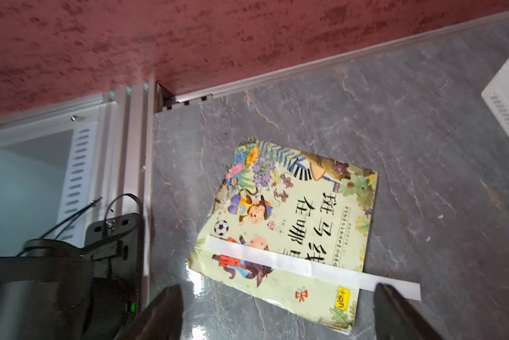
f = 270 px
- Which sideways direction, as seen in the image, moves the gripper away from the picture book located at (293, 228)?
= left
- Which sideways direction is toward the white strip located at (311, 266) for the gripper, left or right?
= right
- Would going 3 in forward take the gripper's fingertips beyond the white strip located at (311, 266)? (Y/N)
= N.
